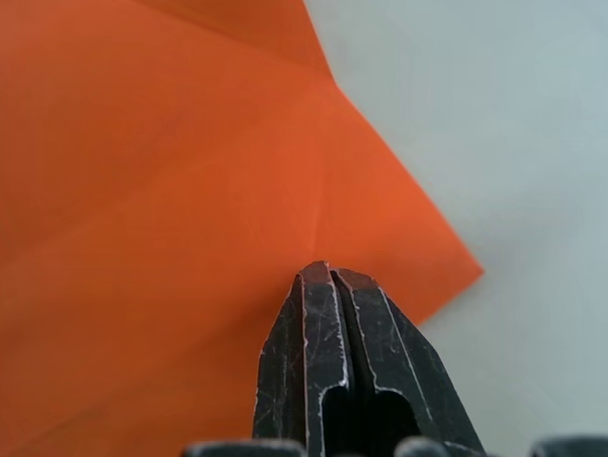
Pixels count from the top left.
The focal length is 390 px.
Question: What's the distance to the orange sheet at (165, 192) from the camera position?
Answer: Somewhere near 10.9 centimeters.

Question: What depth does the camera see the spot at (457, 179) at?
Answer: 11.5 centimeters or so.

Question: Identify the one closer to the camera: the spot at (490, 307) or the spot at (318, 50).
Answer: It looks like the spot at (490, 307) is nearer.

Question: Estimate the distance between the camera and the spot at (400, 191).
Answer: Around 11.3 centimeters.

